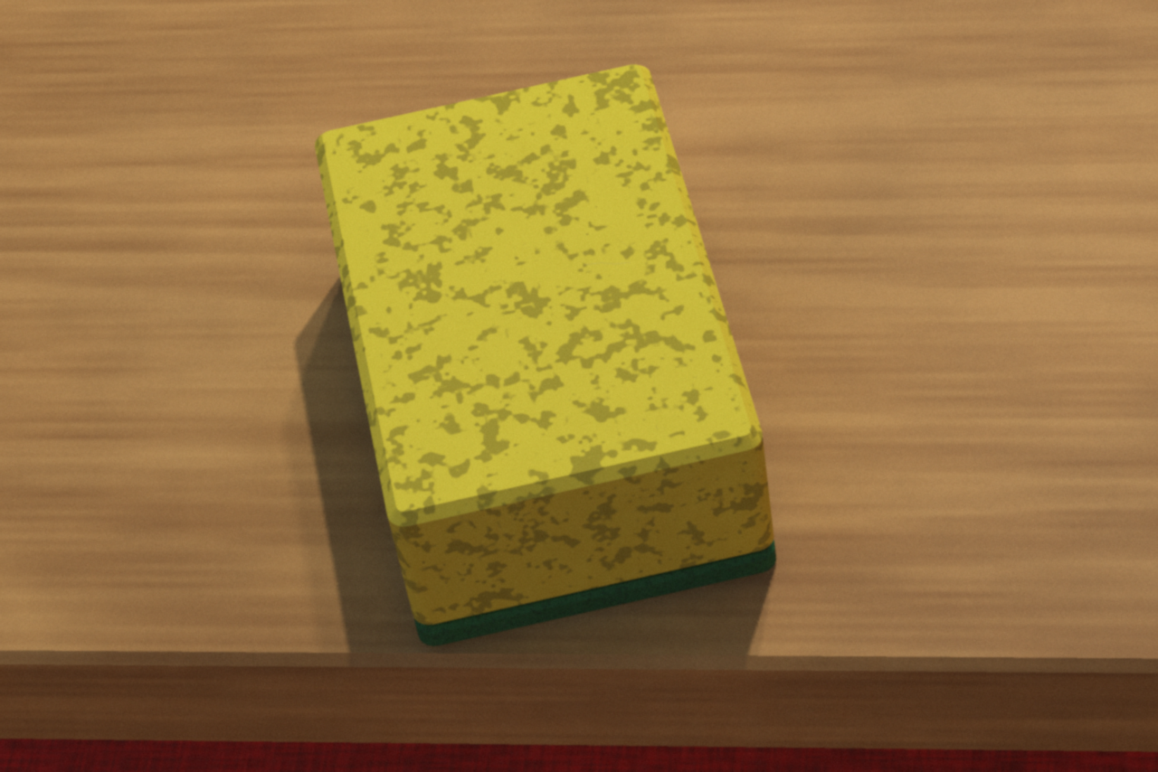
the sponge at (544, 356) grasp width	7.2 cm.
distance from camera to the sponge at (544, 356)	61.2 cm.
